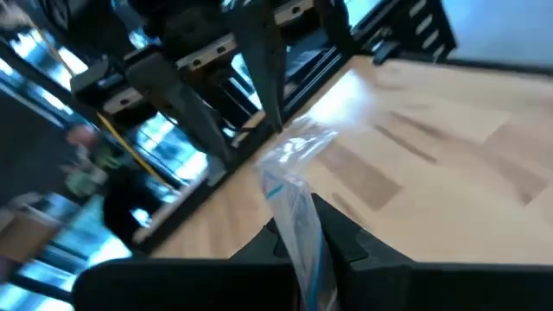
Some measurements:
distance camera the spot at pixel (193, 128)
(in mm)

About 179 mm.

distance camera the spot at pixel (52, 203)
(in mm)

About 2108 mm.

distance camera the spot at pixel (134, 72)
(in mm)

About 176 mm.

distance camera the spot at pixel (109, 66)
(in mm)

About 183 mm.

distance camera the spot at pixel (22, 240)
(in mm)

About 2093 mm.

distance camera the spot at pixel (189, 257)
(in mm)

About 561 mm.

